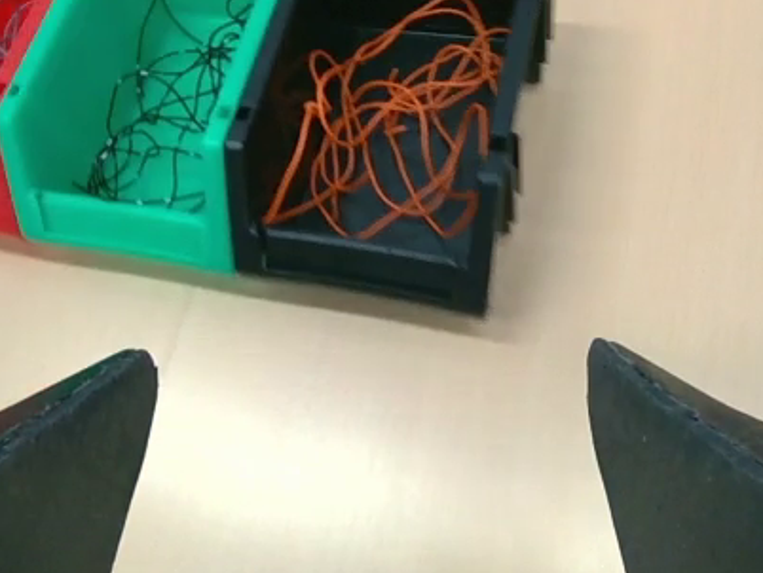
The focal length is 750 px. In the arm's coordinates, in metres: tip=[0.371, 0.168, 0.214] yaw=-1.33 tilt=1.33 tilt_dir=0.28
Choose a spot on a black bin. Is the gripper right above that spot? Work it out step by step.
Black bin: pixel (353, 264)
Where the gripper would land: (464, 503)
Gap right in the image ≈ -0.040 m
Gap up in the image ≈ 0.098 m
Image right, in the arm's axes = (cos(yaw), sin(yaw)) = (cos(-1.33), sin(-1.33)) = (0.238, -0.971)
Image up, in the arm's axes = (-sin(yaw), cos(yaw)) = (0.971, 0.238)
Move = gap right × image right + gap up × image up = -0.040 × (0.238, -0.971) + 0.098 × (0.971, 0.238) = (0.086, 0.062) m
Goal = tip + move = (0.371, 0.168) + (0.086, 0.062) = (0.457, 0.230) m
Distance to move = √(0.086² + 0.062²) = 0.106 m
Lined up (within 0.02 m)? 0.106 ≥ 0.02, so no
